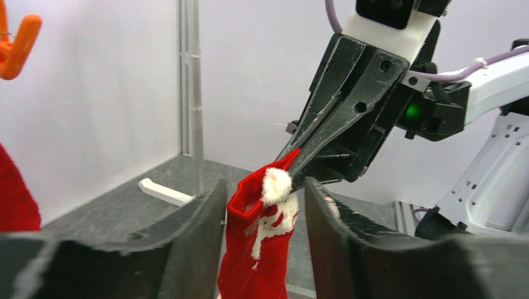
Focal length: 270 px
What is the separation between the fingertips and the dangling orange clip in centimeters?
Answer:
22.1
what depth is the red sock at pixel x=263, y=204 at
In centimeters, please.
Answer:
13.9
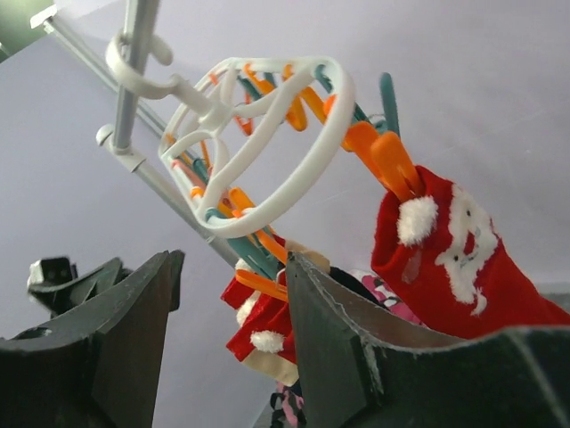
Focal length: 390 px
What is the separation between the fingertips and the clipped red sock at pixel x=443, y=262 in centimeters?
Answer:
14.4
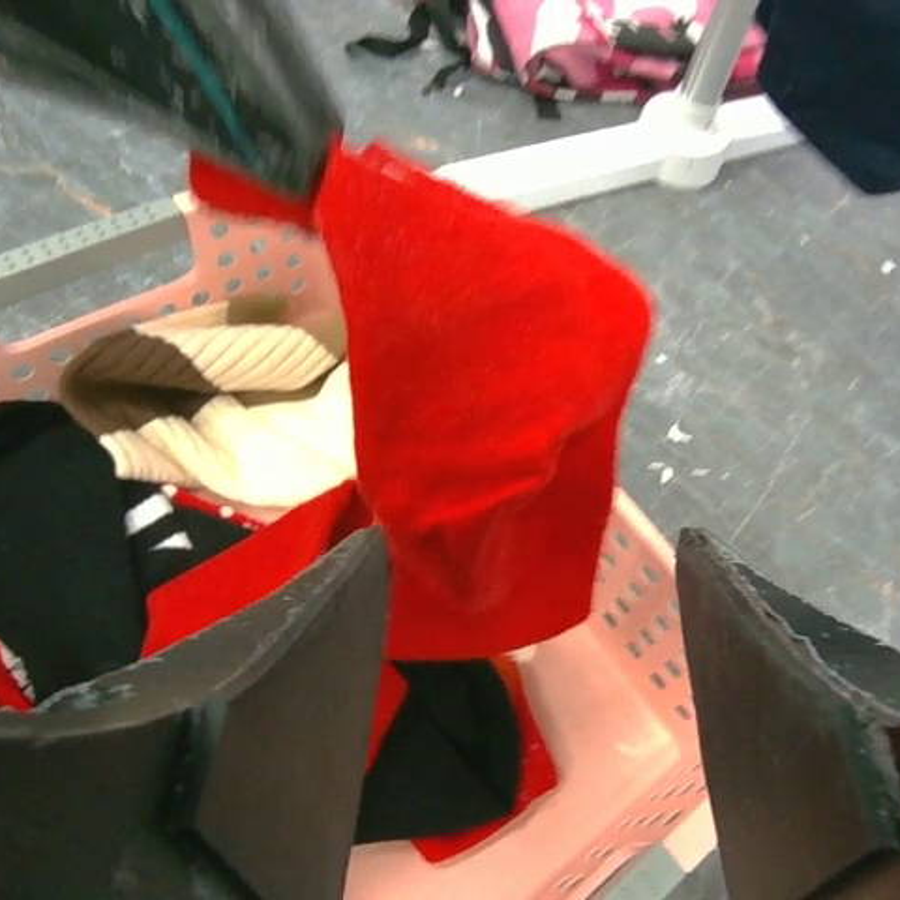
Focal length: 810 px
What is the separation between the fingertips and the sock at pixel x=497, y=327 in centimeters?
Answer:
4.0
